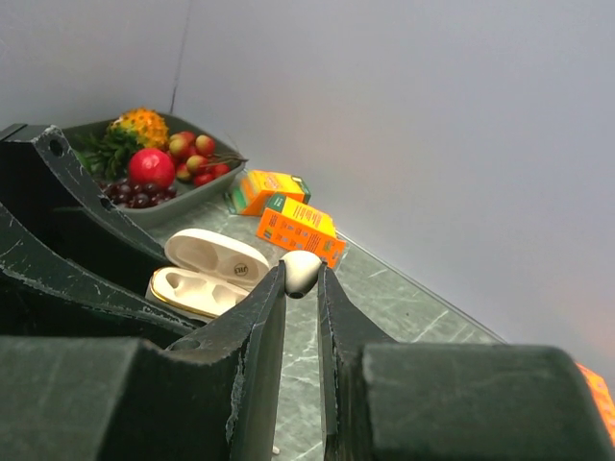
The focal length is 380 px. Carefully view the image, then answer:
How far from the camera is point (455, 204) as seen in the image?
2.398ft

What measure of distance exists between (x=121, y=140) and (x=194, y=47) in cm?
32.9

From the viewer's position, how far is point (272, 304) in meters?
0.102

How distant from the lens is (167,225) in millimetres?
649

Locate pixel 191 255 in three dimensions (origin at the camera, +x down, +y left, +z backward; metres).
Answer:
(0.014, 0.061, -0.187)

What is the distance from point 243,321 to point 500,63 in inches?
26.85

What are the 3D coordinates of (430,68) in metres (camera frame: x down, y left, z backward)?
(-0.283, -0.206, -0.665)

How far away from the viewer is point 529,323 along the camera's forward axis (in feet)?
2.445

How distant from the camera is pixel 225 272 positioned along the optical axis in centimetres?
19.5

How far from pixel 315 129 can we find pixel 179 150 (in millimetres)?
282

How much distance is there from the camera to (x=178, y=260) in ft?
0.615

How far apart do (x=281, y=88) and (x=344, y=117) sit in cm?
15.8

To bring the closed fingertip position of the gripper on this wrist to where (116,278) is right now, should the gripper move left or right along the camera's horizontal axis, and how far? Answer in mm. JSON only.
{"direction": "left", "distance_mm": 94}

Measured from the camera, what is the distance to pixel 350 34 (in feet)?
2.315

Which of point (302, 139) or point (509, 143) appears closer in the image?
point (509, 143)

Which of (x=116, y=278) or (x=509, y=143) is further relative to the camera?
(x=509, y=143)

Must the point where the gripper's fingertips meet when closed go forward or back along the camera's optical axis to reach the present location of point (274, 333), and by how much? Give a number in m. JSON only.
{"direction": "back", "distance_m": 0.048}

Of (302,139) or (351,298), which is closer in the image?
(351,298)

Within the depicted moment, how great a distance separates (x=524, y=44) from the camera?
591mm

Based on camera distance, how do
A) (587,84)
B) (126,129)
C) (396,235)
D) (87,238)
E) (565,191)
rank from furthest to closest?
1. (396,235)
2. (126,129)
3. (565,191)
4. (587,84)
5. (87,238)

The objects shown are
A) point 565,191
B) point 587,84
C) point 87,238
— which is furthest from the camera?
point 565,191

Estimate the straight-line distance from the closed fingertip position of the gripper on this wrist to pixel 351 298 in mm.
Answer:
557

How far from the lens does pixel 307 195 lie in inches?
31.18

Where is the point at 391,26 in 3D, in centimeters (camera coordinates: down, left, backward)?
(-36.0, -13.7, -66.9)

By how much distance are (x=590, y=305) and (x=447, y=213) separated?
0.985 feet

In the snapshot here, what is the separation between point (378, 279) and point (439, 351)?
74.9 centimetres

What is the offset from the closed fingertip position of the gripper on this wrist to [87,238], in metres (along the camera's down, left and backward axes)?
(-0.014, 0.100, -0.026)
